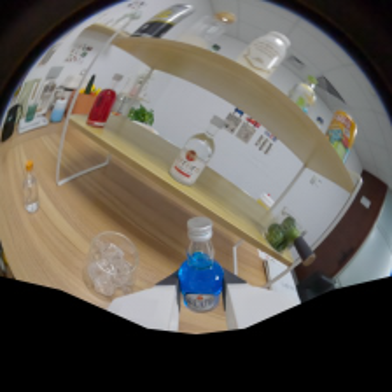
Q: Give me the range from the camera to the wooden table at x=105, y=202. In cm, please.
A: 30.4 centimeters
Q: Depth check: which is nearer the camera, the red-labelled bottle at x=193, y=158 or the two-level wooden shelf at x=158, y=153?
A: the red-labelled bottle
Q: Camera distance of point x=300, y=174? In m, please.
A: 0.326 meters
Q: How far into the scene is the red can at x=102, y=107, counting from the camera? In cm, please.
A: 17.6 centimeters
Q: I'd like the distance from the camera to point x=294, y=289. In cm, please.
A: 38.9 centimeters
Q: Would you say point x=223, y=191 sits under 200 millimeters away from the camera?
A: no
